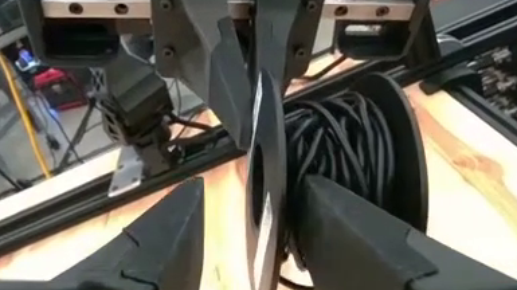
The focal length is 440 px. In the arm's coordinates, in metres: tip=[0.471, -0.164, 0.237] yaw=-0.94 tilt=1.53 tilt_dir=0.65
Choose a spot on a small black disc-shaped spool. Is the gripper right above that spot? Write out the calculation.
Small black disc-shaped spool: pixel (266, 155)
Going straight down, the gripper lands at: (271, 220)
Error right in the image: about 0.005 m
Error up in the image: about 0.009 m
Image right, in the arm's axes = (cos(yaw), sin(yaw)) = (cos(-0.94), sin(-0.94)) = (0.590, -0.808)
Image up, in the arm's axes = (-sin(yaw), cos(yaw)) = (0.808, 0.590)
Move = error right * image right + error up * image up = 0.005 * (0.590, -0.808) + 0.009 * (0.808, 0.590) = (0.010, 0.001) m
Target = tip + move = (0.471, -0.164) + (0.010, 0.001) = (0.481, -0.163) m
Distance to move = sqrt(0.010^2 + 0.001^2) = 0.010 m
Lined up (within 0.02 m)? 0.010 < 0.02, so yes
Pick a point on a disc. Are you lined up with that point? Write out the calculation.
Disc: pixel (407, 200)
Going straight down, the gripper lands at: (271, 220)
Error right in the image: about 0.033 m
Error up in the image: about 0.002 m
Image right, in the arm's axes = (cos(yaw), sin(yaw)) = (cos(-0.94), sin(-0.94)) = (0.590, -0.808)
Image up, in the arm's axes = (-sin(yaw), cos(yaw)) = (0.808, 0.590)
Move = error right * image right + error up * image up = 0.033 * (0.590, -0.808) + 0.002 * (0.808, 0.590) = (0.021, -0.025) m
Target = tip + move = (0.471, -0.164) + (0.021, -0.025) = (0.492, -0.189) m
Distance to move = sqrt(0.021^2 + (-0.025)^2) = 0.033 m
Lined up (within 0.02 m)? 0.033 >= 0.02, so no
